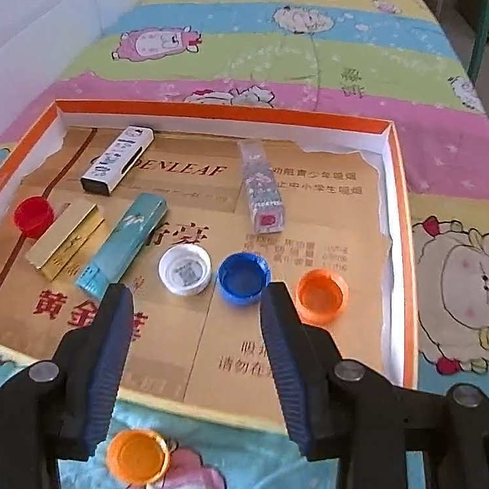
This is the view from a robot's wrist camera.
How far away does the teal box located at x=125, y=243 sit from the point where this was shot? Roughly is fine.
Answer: Close to 25cm.
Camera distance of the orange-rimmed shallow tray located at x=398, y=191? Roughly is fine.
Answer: Close to 25cm.
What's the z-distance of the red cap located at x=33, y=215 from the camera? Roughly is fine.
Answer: It's roughly 28cm from the lens.
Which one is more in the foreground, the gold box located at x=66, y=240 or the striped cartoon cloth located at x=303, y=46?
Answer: the gold box
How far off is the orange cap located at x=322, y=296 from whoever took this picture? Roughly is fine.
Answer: Approximately 22cm.
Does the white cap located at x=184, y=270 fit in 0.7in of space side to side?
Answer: No
